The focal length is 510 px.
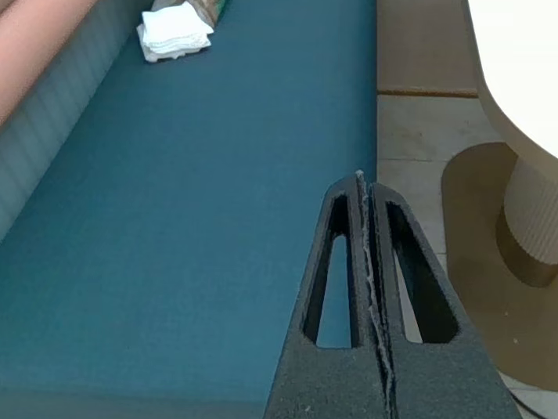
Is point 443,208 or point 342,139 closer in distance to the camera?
point 342,139

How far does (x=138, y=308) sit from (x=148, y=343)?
0.173 ft

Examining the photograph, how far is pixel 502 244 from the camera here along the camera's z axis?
1175 millimetres

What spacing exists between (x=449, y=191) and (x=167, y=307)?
0.912 meters

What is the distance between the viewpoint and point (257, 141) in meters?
0.857

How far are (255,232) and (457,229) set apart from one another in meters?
0.705

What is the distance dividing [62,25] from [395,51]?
1.110 meters

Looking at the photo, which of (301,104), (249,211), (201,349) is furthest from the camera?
(301,104)

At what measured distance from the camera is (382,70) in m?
1.691

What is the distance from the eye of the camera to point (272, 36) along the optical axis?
1.092 meters

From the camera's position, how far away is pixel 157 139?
0.883 metres

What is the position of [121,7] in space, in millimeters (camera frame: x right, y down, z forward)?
(-325, -423, 1095)

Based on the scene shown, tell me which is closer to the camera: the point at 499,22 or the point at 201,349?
the point at 499,22

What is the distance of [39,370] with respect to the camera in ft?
2.060

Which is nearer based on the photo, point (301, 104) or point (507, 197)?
point (301, 104)

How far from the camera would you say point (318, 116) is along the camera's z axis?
89.1 centimetres

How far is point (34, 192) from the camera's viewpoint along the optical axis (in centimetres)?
82.0

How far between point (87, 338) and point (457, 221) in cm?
93.0

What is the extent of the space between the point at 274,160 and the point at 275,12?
1.632ft

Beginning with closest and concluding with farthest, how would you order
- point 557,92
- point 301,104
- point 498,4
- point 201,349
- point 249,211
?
point 557,92
point 498,4
point 201,349
point 249,211
point 301,104

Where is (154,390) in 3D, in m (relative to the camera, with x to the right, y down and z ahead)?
(-0.142, 0.209, 0.599)

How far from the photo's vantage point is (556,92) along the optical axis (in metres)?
0.404

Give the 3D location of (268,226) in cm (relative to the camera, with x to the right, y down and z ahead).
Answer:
(-1.2, 2.4, 72.7)
